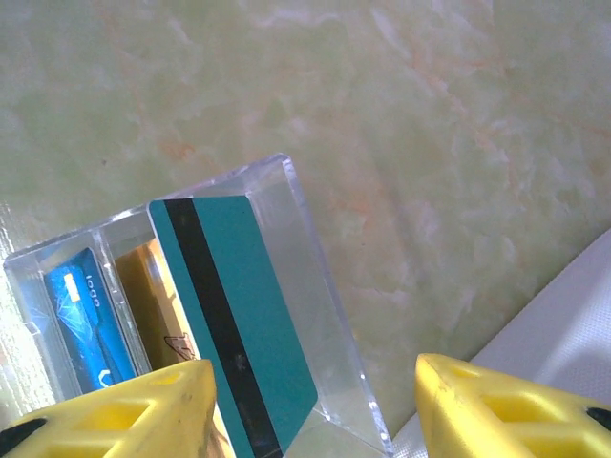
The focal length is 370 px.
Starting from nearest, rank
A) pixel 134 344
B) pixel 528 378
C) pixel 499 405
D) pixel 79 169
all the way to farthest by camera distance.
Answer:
pixel 499 405 → pixel 134 344 → pixel 528 378 → pixel 79 169

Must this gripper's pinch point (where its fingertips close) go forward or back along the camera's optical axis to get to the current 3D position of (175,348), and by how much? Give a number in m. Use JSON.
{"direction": "forward", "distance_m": 0.041}

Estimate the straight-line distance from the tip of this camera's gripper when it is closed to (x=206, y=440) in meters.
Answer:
0.030

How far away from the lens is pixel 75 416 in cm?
6.5

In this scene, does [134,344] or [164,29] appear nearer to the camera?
[134,344]

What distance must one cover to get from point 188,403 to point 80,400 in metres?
0.020

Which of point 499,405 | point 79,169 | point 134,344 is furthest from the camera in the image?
point 79,169

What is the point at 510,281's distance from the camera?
190 mm

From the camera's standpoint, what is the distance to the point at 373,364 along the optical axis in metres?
0.179

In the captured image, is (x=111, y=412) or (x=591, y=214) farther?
(x=591, y=214)

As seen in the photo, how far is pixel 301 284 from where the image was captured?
17.6 centimetres

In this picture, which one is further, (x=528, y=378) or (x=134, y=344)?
(x=528, y=378)

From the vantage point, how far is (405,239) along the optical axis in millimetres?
184

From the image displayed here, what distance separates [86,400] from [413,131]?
0.567 ft

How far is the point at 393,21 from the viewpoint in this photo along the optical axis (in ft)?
0.623

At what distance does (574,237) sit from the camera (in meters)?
0.195

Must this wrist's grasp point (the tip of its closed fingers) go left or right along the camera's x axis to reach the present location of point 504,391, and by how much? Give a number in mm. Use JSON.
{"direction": "right", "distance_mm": 36}

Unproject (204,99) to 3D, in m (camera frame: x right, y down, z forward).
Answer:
(-0.049, -0.062, 0.177)

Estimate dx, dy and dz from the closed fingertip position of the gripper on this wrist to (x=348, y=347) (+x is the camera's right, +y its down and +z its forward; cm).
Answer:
(1.8, 2.0, 8.5)

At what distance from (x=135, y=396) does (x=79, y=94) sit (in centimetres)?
15.5

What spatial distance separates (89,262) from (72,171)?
0.065m

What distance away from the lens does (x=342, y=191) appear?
0.182 metres

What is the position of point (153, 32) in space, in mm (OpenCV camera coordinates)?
(-74, -94, 176)

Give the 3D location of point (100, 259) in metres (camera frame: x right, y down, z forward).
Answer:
(-0.069, 0.010, 0.123)

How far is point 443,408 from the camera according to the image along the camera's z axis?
0.076 m

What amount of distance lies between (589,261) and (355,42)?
0.160 metres

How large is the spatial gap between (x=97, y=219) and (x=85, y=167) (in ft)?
0.082
